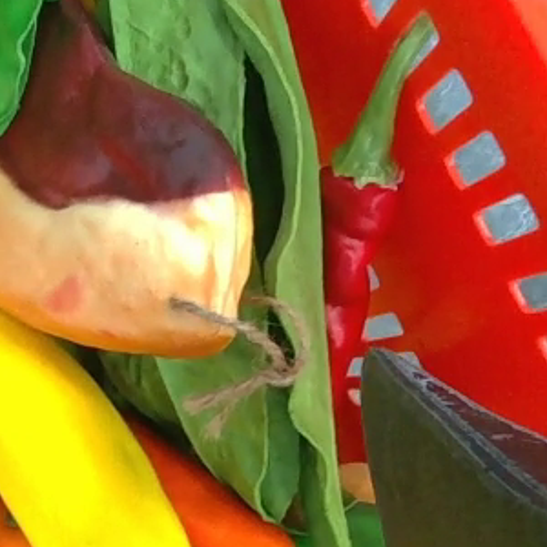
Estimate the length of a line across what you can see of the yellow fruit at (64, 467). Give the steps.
Actual size ≈ 3.5 cm
Opposite edges: (9, 511), (123, 422)
Size in pixels = sqrt((123 - 9)^2 + (511 - 422)^2) = 145 px
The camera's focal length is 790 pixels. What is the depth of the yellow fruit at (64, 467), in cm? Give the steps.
Distance from the camera = focal length * actual size / size in pixels = 790 * 3.5 / 145 = 19.1 cm
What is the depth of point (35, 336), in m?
0.207
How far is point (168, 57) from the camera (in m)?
0.203
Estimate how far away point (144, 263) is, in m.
0.174
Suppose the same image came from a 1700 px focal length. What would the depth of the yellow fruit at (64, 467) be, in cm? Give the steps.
Distance from the camera = focal length * actual size / size in pixels = 1700 * 3.5 / 145 = 41.0 cm
